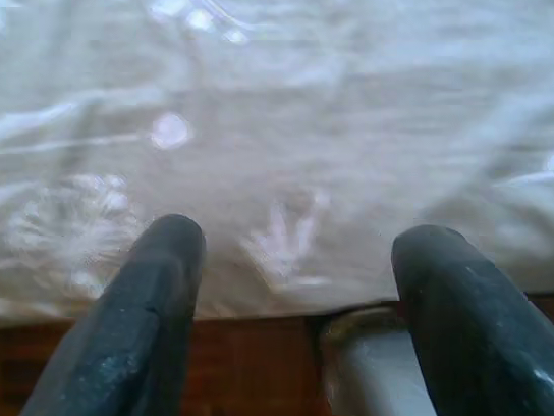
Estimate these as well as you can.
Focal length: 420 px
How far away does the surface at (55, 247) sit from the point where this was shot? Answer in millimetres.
235 mm
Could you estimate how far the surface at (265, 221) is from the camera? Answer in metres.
0.230 m
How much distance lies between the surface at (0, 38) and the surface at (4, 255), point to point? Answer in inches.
5.0 in
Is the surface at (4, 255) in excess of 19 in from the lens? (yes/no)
No
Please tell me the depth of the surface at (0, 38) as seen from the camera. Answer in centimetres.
23.5 cm
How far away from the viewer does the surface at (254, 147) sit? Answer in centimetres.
23.0 cm
